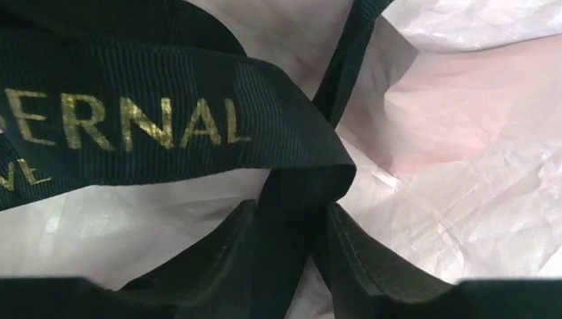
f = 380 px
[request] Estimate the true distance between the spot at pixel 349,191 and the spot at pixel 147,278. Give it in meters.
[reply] 0.095m
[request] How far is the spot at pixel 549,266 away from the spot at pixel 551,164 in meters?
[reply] 0.045m
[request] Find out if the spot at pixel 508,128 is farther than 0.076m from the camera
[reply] Yes
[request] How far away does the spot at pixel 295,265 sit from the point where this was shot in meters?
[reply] 0.145m
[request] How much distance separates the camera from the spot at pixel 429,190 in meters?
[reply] 0.156m
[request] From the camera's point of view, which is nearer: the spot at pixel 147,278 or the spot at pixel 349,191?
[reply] The spot at pixel 147,278
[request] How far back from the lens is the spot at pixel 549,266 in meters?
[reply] 0.158m
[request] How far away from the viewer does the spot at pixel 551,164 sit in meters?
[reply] 0.150m
